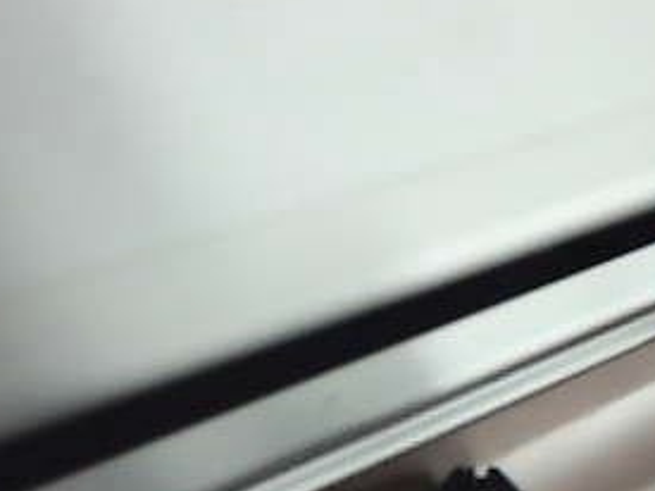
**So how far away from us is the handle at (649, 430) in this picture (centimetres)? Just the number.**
14.3

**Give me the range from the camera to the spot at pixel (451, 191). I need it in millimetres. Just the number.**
139

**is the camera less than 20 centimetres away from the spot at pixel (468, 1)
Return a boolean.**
True

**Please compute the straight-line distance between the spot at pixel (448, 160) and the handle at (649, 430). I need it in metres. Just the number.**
0.046

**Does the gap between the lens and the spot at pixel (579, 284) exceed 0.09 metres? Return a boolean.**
True

